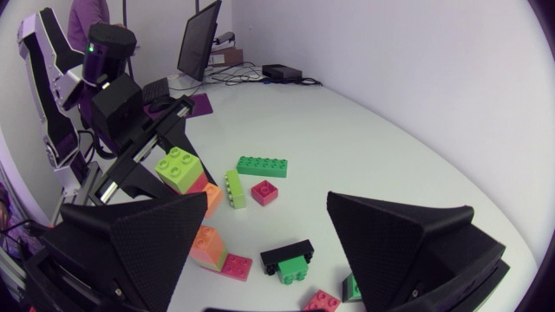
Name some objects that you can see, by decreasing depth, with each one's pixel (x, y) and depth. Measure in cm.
brown cardboard box: [231, 55], 198.5 cm
black keyboard: [152, 91], 86.2 cm
computer monitor: [199, 30], 81.1 cm
purple mouse pad: [203, 107], 67.8 cm
black computer mouse: [158, 105], 66.0 cm
green toy block: [249, 165], 36.9 cm
red toy block: [264, 192], 31.1 cm
green toy block: [236, 194], 29.2 cm
red toy block: [235, 266], 21.0 cm
green toy block: [296, 268], 19.1 cm
orange toy block: [208, 247], 17.7 cm
red toy block: [201, 182], 17.6 cm
red toy block: [322, 300], 16.2 cm
green toy block: [351, 293], 15.6 cm
lime green toy block: [179, 169], 15.1 cm

